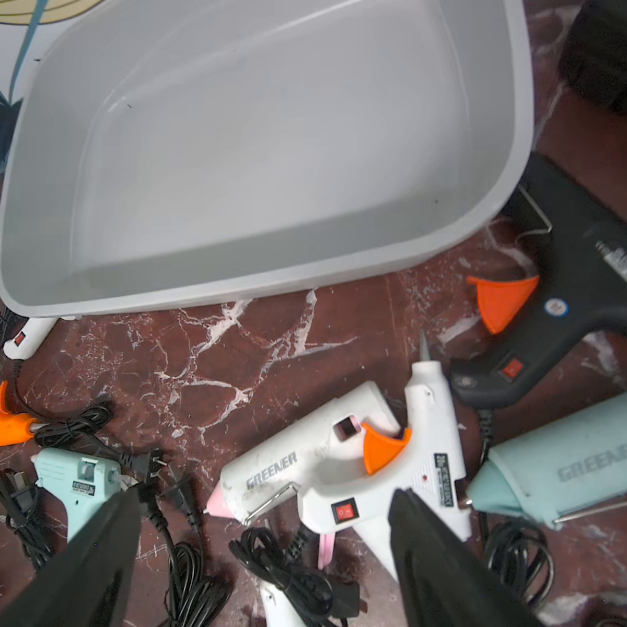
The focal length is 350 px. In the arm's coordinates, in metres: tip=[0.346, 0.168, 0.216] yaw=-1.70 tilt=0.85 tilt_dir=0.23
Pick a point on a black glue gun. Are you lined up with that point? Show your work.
Black glue gun: pixel (599, 290)
Where the gripper would land if lowered straight down: (353, 463)
Gap right in the picture ≈ 0.155 m
Gap up in the picture ≈ 0.098 m
Picture right, in the arm's axes = (cos(yaw), sin(yaw)) = (cos(-1.70), sin(-1.70)) = (-0.129, -0.992)
Picture up, in the arm's axes = (-sin(yaw), cos(yaw)) = (0.992, -0.129)
Move = gap right × picture right + gap up × picture up = 0.155 × (-0.129, -0.992) + 0.098 × (0.992, -0.129) = (0.077, -0.166) m
New position = tip + move = (0.346, 0.168) + (0.077, -0.166) = (0.423, 0.002) m
Distance to move = √(0.077² + (-0.166)²) = 0.183 m
Lined up (within 0.02 m)? 0.183 ≥ 0.02, so no
